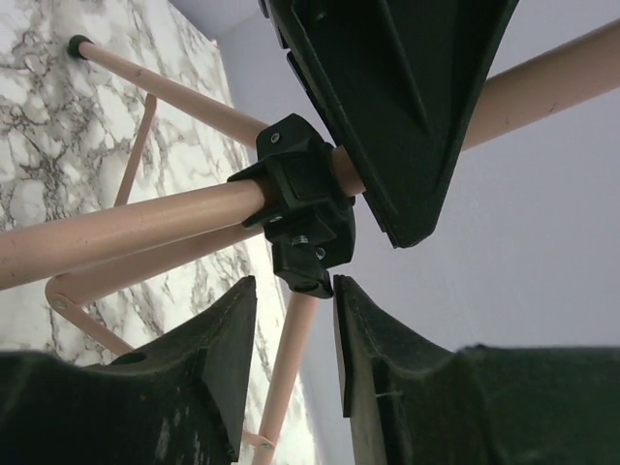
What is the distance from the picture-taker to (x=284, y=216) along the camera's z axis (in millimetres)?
122

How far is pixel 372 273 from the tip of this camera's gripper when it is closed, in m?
0.390

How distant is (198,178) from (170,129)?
6.4cm

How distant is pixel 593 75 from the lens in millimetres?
105

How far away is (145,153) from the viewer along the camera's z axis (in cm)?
38.8

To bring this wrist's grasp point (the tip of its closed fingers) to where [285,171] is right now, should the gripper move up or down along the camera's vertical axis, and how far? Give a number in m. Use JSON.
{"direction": "up", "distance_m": 0.039}

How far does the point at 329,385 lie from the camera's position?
1.712 ft

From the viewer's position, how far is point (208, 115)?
0.193m

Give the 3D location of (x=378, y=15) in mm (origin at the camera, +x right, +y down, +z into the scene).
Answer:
(17, -56, 96)

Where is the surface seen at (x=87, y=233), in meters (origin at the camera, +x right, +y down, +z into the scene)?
(-0.053, 0.000, 0.089)

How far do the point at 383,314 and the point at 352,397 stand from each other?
0.081 ft

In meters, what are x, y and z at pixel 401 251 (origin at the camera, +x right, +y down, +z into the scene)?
(0.121, 0.022, 0.519)

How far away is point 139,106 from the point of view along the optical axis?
0.406 m

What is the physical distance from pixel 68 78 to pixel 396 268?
16.51 inches

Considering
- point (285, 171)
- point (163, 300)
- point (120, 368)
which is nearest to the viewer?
point (120, 368)

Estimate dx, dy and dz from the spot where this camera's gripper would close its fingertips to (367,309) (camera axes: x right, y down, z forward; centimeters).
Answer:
(2.1, 0.1, -4.4)

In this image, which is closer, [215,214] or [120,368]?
[120,368]

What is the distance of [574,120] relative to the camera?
0.461 meters

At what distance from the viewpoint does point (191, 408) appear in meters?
0.068

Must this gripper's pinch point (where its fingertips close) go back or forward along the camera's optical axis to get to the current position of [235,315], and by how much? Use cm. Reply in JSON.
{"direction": "back", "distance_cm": 4.5}

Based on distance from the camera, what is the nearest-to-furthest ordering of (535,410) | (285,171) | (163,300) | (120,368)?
(535,410)
(120,368)
(285,171)
(163,300)

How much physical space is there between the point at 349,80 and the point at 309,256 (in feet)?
0.185

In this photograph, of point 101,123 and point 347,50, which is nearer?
point 347,50

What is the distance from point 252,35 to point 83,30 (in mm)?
361

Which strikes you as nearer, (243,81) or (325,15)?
(325,15)

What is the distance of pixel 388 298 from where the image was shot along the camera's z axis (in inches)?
20.23

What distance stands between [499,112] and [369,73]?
0.042 m
